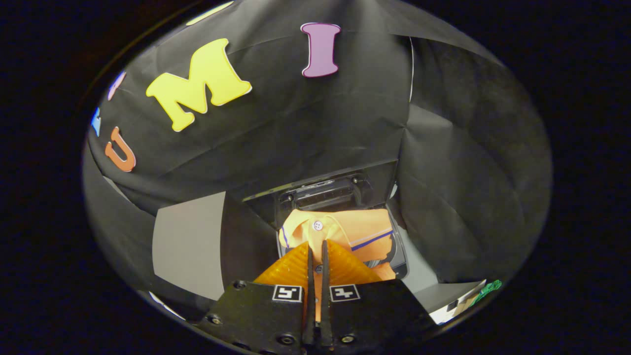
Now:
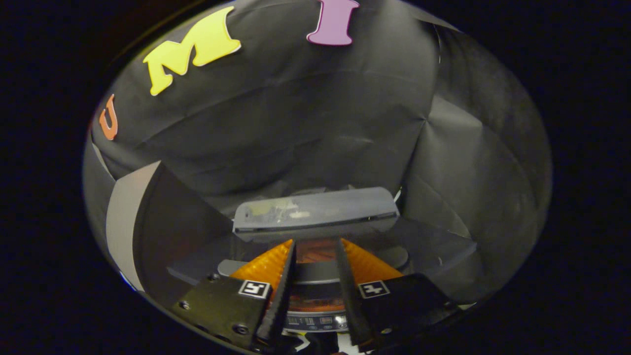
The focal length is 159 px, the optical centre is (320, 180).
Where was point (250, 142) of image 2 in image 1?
[271, 158]
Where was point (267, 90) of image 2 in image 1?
[280, 123]
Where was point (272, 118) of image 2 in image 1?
[285, 141]
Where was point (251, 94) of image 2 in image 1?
[269, 127]
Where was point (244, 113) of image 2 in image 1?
[266, 140]
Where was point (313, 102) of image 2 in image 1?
[311, 127]
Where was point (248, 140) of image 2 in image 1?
[270, 158]
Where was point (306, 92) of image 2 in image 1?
[305, 122]
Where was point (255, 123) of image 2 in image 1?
[274, 145]
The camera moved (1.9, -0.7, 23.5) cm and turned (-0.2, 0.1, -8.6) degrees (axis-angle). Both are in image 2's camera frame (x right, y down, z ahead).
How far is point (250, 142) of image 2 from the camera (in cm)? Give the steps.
Match in image 1: (271, 158)
Lens distortion: too large to triangulate
Estimated depth ≈ 44.5 cm
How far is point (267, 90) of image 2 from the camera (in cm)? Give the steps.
Match in image 1: (280, 123)
Lens distortion: too large to triangulate
Estimated depth ≈ 33.0 cm
